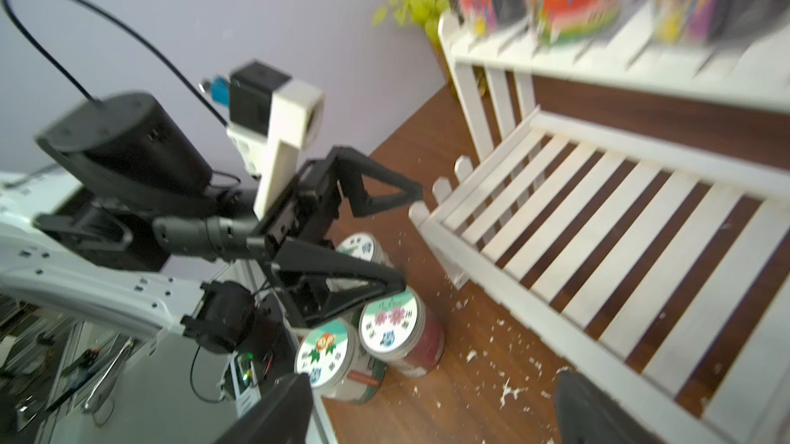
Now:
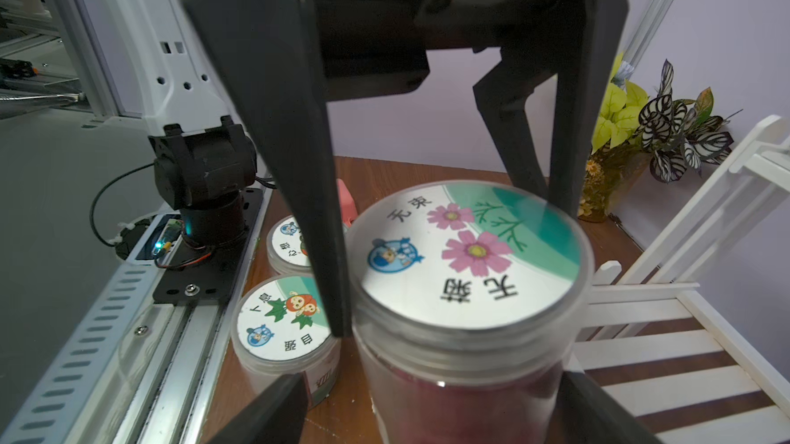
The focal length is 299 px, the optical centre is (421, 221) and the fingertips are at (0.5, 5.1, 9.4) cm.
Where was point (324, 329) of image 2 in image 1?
[343, 342]
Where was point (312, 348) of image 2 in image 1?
[343, 357]
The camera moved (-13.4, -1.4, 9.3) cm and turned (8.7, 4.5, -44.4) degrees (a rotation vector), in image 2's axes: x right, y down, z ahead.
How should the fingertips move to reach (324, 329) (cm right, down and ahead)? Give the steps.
Same point in image 1: (343, 342)
Lens distortion: small, but non-square pixels can throw off triangulation
Depth by eye ≈ 26.0 cm
Right of the camera ≈ -8.5 cm
Down from the camera ≈ 8.8 cm
From the fingertips = (right, down, depth) - fingertips = (-8.5, 8.8, 26.0) - (0.5, 5.1, 9.4) = (-9.0, 3.7, 16.6) cm
If I closed now, would that point be between the fingertips? no
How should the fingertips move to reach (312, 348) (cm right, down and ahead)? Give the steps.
Same point in image 1: (343, 357)
Lens distortion: small, but non-square pixels can throw off triangulation
Depth by eye ≈ 24.6 cm
Right of the camera ≈ -9.0 cm
Down from the camera ≈ 9.8 cm
From the fingertips = (right, down, depth) - fingertips = (-9.0, 9.8, 24.6) - (0.5, 5.1, 9.4) = (-9.5, 4.7, 15.2) cm
If I closed now, would that point be between the fingertips? no
